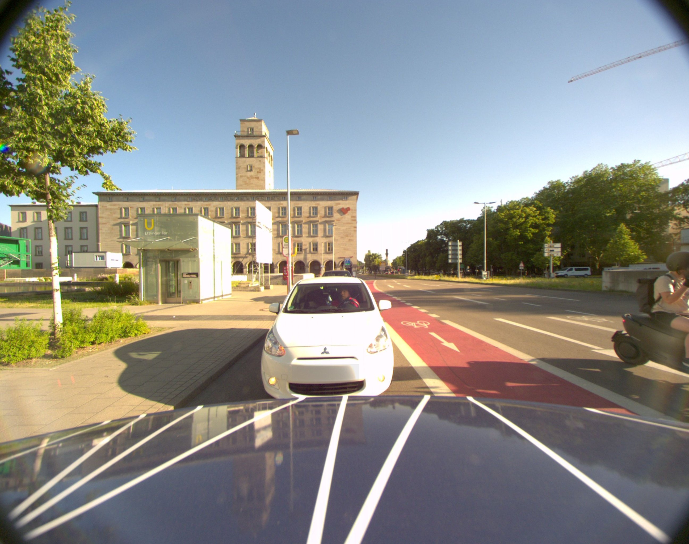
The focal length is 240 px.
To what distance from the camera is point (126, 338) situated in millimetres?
5479

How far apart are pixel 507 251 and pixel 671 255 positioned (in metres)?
31.9

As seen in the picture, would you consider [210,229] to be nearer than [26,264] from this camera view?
Yes

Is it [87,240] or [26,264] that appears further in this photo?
[87,240]

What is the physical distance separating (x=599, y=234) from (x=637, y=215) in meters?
8.45

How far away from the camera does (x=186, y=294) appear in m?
11.3

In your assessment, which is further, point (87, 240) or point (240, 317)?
point (87, 240)

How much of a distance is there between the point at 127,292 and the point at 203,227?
7.15 metres

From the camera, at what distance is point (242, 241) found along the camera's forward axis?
2189 inches

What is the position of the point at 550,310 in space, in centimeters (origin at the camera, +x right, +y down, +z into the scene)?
(760, 134, 898)

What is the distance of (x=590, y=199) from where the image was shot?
54907 millimetres

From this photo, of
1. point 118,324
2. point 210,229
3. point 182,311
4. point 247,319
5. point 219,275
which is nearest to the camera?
point 118,324

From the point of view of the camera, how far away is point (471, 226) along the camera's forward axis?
7181 cm

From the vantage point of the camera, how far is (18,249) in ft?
154

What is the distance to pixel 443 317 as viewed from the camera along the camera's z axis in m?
8.43

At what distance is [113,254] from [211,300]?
163 feet

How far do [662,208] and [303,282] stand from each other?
86.4 meters

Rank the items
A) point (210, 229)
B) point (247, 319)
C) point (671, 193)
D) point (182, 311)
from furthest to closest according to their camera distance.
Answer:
point (671, 193), point (210, 229), point (182, 311), point (247, 319)

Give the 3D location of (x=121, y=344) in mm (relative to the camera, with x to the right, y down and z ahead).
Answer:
(-5020, 1560, 5414)

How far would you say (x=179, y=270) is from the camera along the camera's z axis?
42.4 feet

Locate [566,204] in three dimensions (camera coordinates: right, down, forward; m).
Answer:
(56.65, -18.12, 62.23)

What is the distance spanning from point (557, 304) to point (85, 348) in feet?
49.8

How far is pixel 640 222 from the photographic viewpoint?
49988 mm
